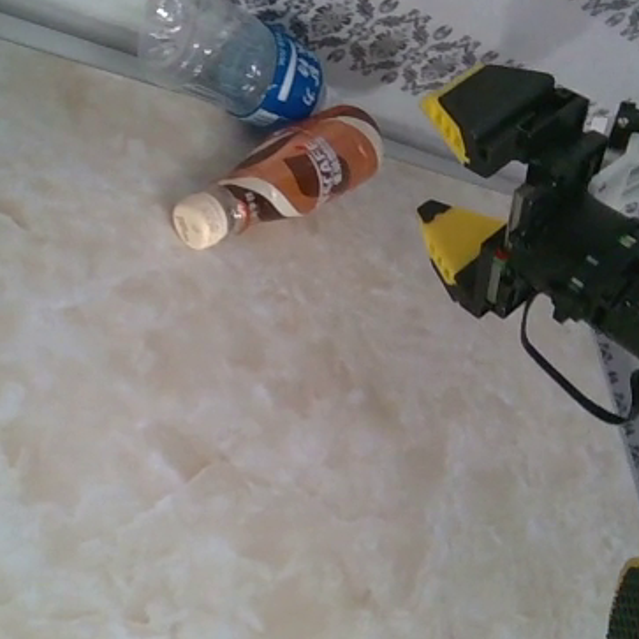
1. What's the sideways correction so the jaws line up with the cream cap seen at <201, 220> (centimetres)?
Probably 4.0 centimetres to the left.
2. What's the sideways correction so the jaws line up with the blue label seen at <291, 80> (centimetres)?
Probably 1.5 centimetres to the right.
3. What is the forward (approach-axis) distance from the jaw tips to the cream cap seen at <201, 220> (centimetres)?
33.1 centimetres from the fingertips.
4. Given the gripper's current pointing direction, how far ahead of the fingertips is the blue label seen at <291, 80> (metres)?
0.421 metres along the approach axis.
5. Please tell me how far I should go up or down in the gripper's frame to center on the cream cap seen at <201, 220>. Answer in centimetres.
Move 4.8 centimetres down.
